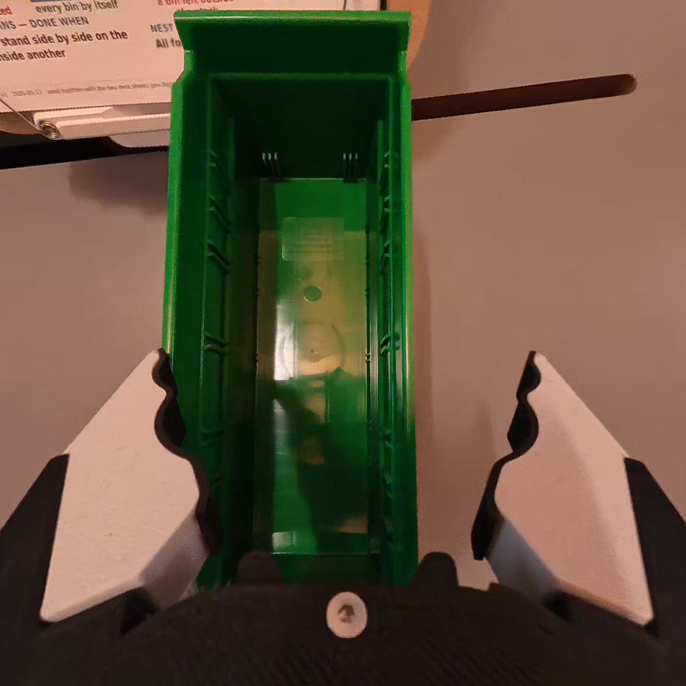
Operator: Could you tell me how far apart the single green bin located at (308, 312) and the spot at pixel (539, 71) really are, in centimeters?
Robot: about 35.4 centimeters
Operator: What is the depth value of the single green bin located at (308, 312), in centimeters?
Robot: about 24.6 centimeters
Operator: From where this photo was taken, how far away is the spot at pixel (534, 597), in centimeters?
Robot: about 5.8 centimeters
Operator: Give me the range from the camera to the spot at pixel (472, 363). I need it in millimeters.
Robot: about 358 millimeters
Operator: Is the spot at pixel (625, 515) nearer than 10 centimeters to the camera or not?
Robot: yes
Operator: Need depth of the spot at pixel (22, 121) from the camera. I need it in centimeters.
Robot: about 27.2 centimeters
